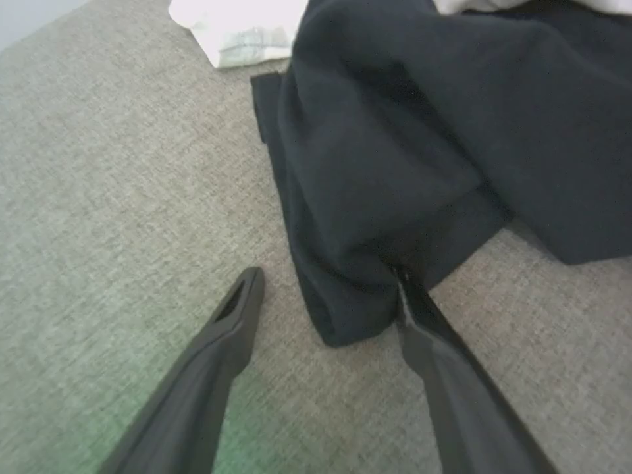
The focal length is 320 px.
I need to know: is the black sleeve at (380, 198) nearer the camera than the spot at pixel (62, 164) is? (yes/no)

yes

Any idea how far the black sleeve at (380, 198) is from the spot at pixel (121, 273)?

roughly 89 mm

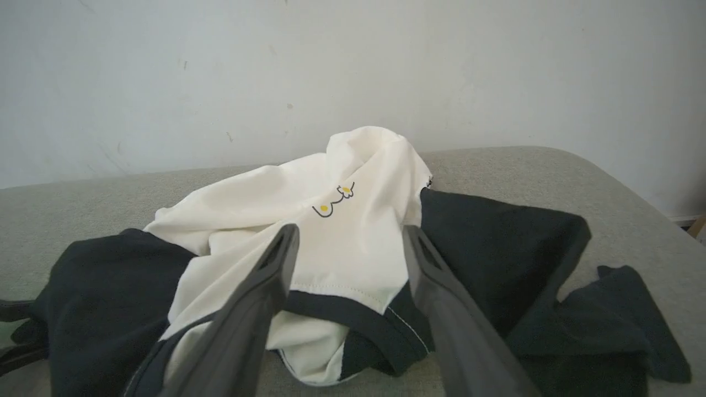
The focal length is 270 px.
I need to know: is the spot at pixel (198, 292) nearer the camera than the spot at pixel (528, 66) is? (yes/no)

yes

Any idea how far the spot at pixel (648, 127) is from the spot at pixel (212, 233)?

roughly 716 mm

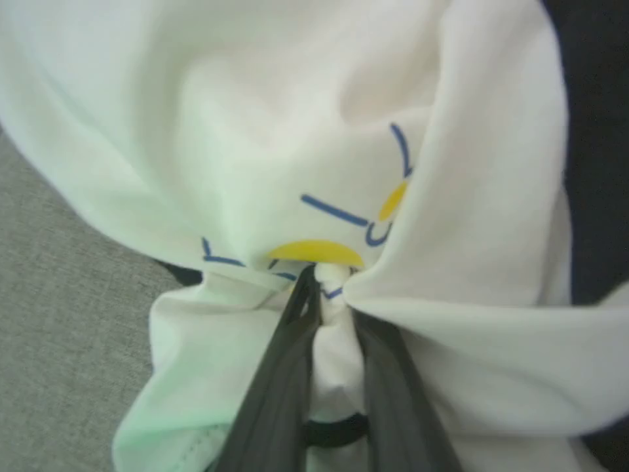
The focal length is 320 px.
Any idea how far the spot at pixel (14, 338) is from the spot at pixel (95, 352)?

roughly 46 mm

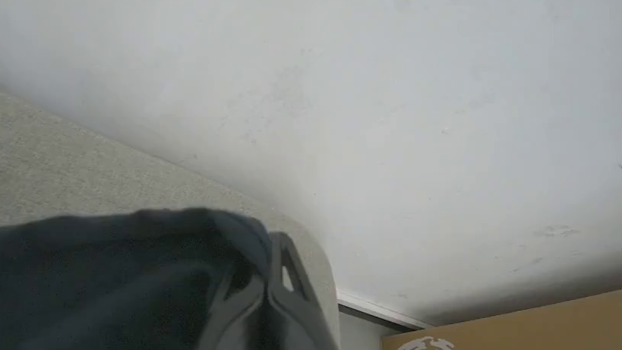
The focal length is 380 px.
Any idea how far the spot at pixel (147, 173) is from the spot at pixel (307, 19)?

roughly 183 mm

